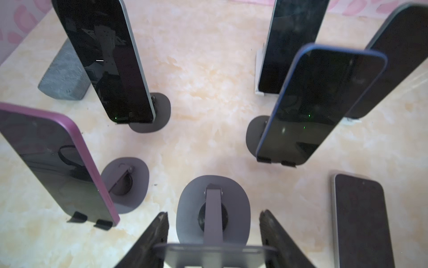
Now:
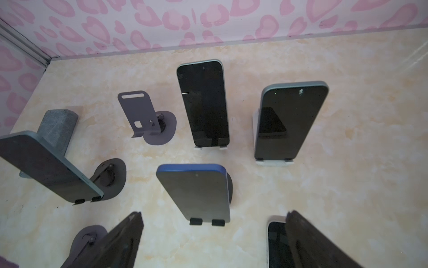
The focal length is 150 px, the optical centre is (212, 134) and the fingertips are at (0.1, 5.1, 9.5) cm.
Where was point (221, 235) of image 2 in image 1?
[281, 183]
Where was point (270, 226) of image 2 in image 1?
[336, 178]
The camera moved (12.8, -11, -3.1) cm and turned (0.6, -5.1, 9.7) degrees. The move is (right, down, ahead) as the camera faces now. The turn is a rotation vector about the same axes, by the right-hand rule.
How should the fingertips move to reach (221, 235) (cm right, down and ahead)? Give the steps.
In image 1: (281, 183)
Lens distortion: small
Corrected for the turn = (281, 183) rotated by (-0.6, 5.1, -9.7) degrees = (306, 173)
Parallax in x = 306 − 221 = 85 px
Pixels from centre = 306 − 212 = 94 px
Depth = (focal length × move right − pixels from centre × move ahead) / parallax = (150 × 12.8 − 94 × (-3.1)) / 85 = (1920 − (-291.4)) / 85 = 2211.4 / 85 = 26.0 cm
Right of the camera ≈ 1.6 cm
Down from the camera ≈ 16.3 cm
Offset = (right, down, depth) − fingertips = (1.6, 16.3, 26.0) − (0.1, 5.1, 9.5) = (1.5, 11.2, 16.5) cm
Would closing now pinch that exact spot? no
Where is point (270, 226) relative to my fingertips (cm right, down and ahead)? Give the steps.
In image 1: (336, 178)
Lens distortion: small
Corrected for the turn = (336, 178) rotated by (-0.6, 5.1, -9.7) degrees = (367, 159)
Parallax in x = 367 − 270 = 97 px
Pixels from centre = 367 − 212 = 155 px
Depth = (focal length × move right − pixels from centre × move ahead) / parallax = (150 × 12.8 − 155 × (-3.1)) / 97 = (1920 − (-480.5)) / 97 = 2400.5 / 97 = 24.7 cm
Right of the camera ≈ 9.6 cm
Down from the camera ≈ 14.0 cm
Offset = (right, down, depth) − fingertips = (9.6, 14.0, 24.7) − (0.1, 5.1, 9.5) = (9.5, 8.9, 15.2) cm
Would closing now pinch that exact spot? no
